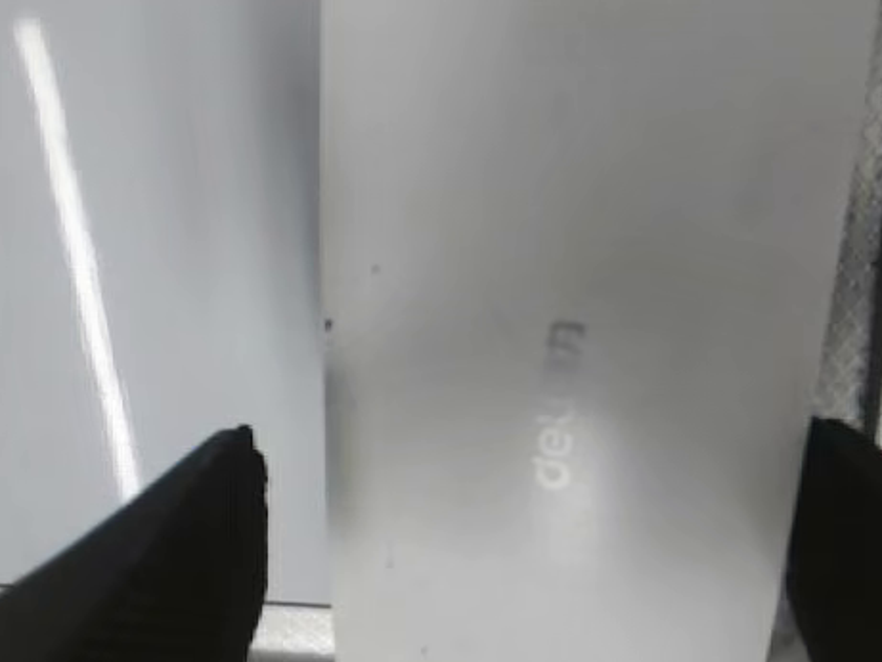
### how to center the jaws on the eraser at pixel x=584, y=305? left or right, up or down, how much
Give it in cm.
0.7 centimetres to the right; 2.7 centimetres up

